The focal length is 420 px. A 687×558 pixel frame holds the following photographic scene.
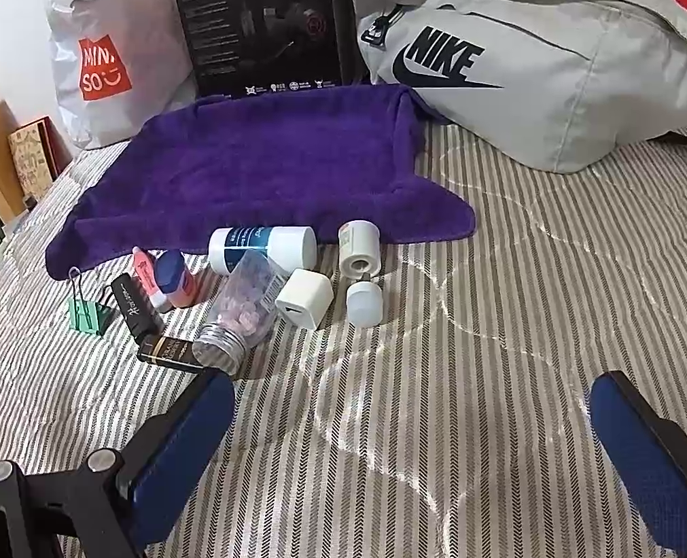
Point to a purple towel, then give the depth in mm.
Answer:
[267,171], 400 mm

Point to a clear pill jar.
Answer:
(240, 307)

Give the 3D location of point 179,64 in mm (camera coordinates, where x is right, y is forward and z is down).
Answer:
(-238, 495, -286)

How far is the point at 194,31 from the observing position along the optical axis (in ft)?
1.50

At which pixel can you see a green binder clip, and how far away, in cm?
(89, 315), 30.2 cm

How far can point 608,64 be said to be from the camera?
0.24 m

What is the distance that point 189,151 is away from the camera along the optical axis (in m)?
0.46

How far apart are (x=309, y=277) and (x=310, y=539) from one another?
0.16m

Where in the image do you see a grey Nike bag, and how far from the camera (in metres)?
(539, 61), 0.274 metres

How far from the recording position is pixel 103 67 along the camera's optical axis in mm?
421

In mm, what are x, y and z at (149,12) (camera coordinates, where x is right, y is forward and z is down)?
(-267, 417, -329)

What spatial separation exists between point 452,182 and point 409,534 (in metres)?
0.28

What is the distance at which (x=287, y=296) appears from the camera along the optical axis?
265 mm

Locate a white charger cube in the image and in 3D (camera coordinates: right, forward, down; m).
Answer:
(304, 300), at (-0.025, 0.261, 0.013)

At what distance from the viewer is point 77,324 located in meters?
0.31

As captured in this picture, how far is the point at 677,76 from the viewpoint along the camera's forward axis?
0.23 meters

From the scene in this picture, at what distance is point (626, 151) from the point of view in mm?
349

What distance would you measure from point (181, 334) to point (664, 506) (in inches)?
11.68

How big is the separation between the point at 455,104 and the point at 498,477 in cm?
32.9

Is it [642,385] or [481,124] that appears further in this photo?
[481,124]

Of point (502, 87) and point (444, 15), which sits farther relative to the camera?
point (444, 15)

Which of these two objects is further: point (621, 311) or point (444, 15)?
point (444, 15)
